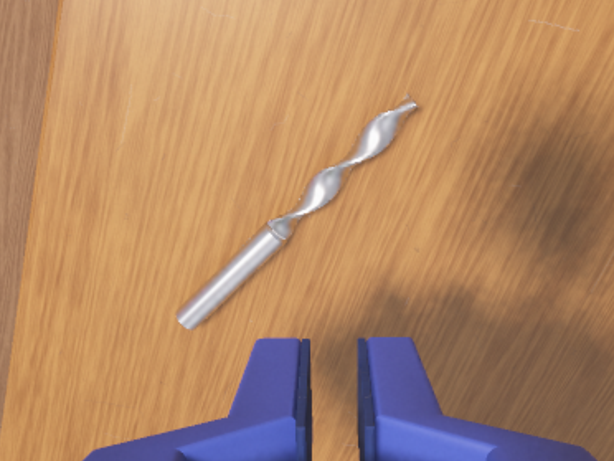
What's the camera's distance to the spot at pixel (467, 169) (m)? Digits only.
0.215
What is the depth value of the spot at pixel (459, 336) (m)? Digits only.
0.240
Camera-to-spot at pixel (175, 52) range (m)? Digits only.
0.205
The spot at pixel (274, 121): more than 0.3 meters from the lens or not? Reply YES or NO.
NO
